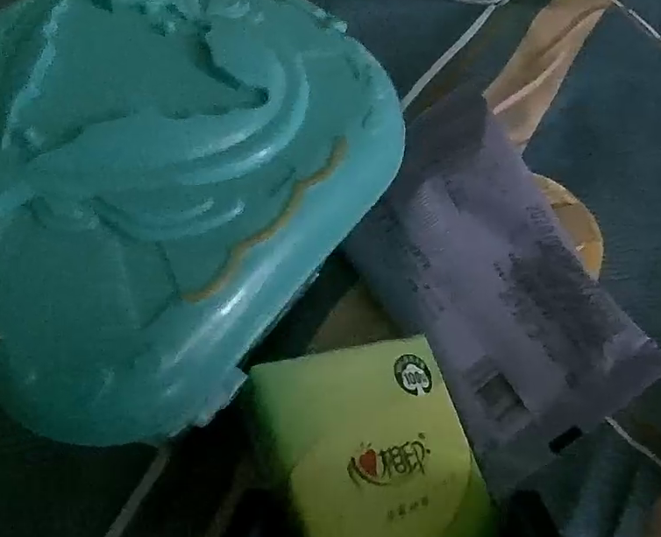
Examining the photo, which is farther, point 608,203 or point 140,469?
point 608,203

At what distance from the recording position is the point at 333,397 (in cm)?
11.4

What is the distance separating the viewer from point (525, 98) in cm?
20.1

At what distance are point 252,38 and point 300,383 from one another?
2.79 inches

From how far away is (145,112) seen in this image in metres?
0.07

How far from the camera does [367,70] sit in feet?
0.28

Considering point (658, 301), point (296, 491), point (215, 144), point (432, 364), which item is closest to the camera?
point (215, 144)

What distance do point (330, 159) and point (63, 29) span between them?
0.05 m

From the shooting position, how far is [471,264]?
14.2 cm

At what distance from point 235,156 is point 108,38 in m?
0.03

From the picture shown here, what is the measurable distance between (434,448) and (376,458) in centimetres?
1.4

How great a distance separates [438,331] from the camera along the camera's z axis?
5.44 inches

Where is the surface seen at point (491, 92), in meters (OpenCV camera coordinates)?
(0.061, -0.071, 0.198)

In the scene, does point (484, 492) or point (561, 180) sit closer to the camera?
point (484, 492)

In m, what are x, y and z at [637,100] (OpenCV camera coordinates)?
(0.142, -0.087, 0.219)

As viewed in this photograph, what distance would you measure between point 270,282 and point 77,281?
25 mm

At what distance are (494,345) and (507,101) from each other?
0.11 metres

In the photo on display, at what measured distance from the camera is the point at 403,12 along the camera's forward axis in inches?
8.12

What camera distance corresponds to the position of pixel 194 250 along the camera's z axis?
0.07 m

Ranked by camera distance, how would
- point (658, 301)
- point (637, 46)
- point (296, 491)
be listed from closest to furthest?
point (296, 491) → point (658, 301) → point (637, 46)

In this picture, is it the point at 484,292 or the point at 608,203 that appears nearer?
the point at 484,292

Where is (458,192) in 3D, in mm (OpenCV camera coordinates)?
(34, -21, 143)

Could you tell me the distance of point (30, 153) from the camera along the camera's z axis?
65mm
